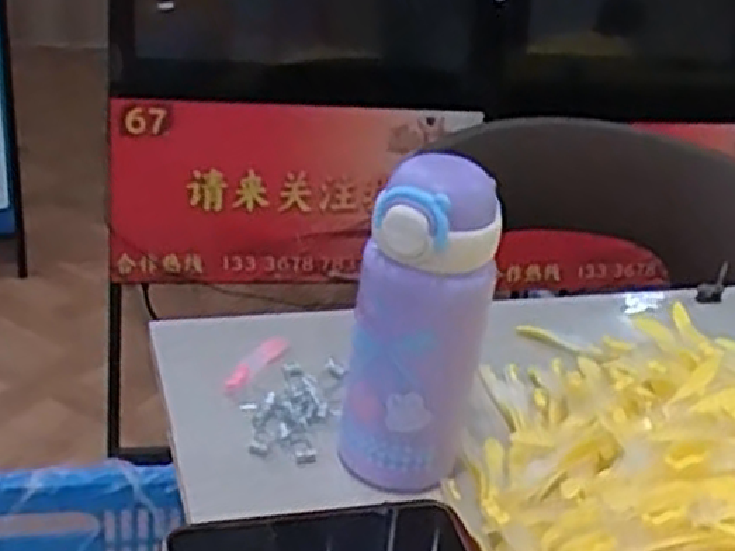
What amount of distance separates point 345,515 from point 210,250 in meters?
1.026

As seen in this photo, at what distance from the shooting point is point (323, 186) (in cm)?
153.0

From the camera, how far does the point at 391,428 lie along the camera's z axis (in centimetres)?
57.1

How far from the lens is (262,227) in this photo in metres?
1.551

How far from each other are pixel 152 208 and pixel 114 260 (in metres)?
0.099

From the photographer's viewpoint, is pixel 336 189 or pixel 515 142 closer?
pixel 515 142

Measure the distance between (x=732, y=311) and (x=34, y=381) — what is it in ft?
4.310

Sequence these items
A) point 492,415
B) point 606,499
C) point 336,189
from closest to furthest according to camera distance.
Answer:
point 606,499
point 492,415
point 336,189

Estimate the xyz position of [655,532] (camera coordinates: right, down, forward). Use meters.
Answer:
(0.150, 0.134, 0.523)

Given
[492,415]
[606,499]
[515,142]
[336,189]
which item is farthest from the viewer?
[336,189]

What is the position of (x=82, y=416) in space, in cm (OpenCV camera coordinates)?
(-50.1, 24.8, 172.9)

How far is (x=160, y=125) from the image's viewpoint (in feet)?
4.803

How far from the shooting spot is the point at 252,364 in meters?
0.685

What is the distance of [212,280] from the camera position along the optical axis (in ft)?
5.215

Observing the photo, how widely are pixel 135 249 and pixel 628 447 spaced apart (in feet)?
3.545

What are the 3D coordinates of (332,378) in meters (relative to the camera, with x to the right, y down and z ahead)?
(-0.024, 0.072, 0.690)

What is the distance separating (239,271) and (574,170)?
1.953 ft

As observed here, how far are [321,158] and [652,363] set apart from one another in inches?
35.23

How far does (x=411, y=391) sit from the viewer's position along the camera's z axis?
0.562 metres

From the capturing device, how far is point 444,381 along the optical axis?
562mm

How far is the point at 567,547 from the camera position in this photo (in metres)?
0.537

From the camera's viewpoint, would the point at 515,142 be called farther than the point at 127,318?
No

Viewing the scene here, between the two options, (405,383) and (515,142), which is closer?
(405,383)
